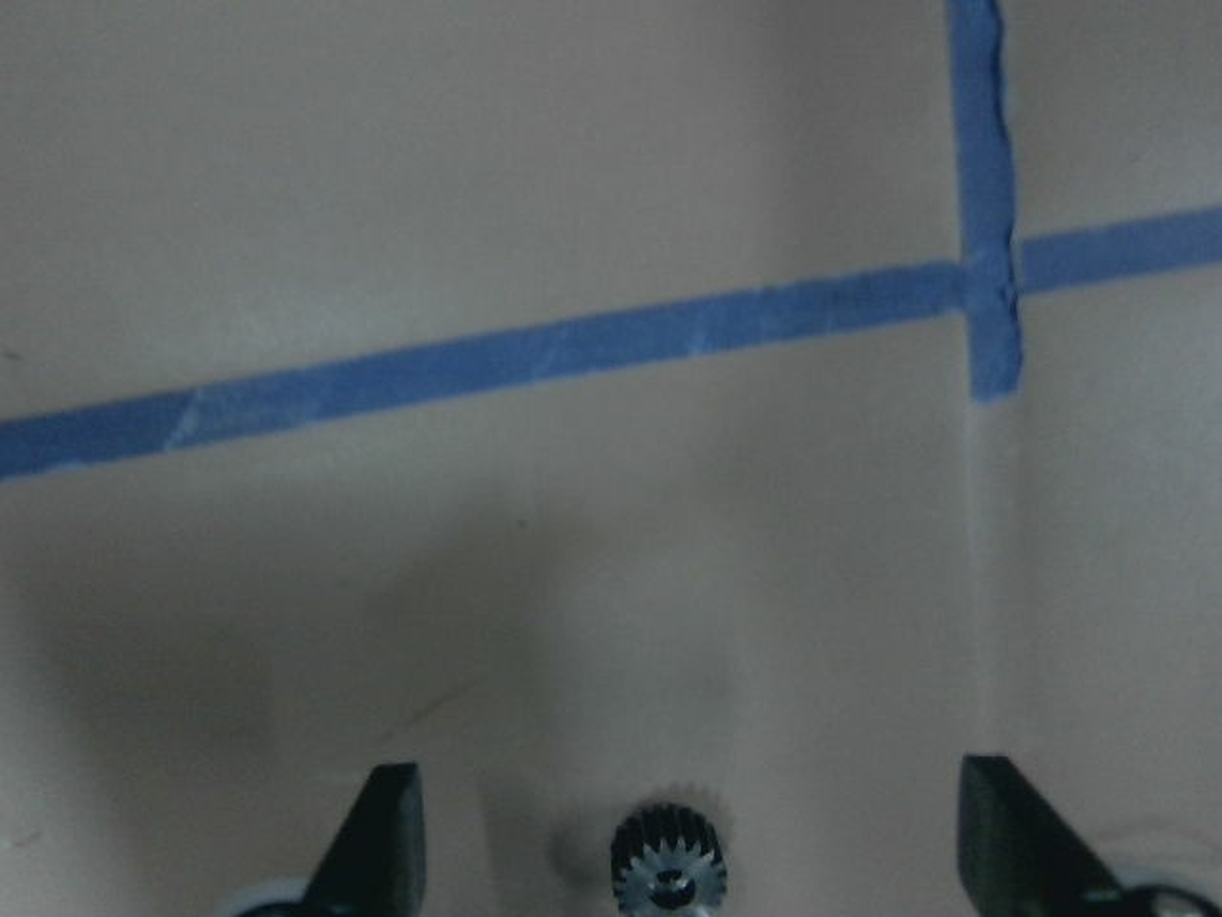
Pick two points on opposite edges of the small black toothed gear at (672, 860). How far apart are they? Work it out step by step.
Actual span ≈ 2.2 cm
Opposite edges: (611, 860), (722, 860)
Span in pixels = 722 - 611 = 111 px
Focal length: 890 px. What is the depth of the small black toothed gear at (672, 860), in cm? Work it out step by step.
Distance = focal length * actual span / span in pixels = 890 * 2.2 / 111 = 17.6 cm
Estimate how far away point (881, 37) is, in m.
0.145
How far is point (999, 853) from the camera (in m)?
0.129
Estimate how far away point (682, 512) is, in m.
0.162
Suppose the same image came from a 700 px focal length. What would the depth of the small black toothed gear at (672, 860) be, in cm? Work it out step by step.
Distance = focal length * actual span / span in pixels = 700 * 2.2 / 111 = 13.9 cm
